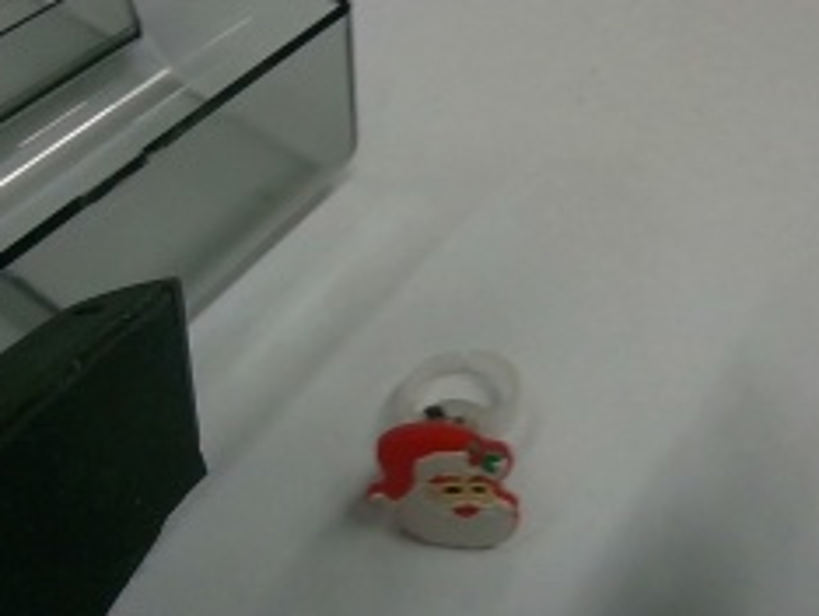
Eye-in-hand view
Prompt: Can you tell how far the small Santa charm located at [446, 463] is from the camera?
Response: Around 10.6 cm.

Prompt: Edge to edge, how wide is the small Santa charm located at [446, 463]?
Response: Probably around 1.9 cm.

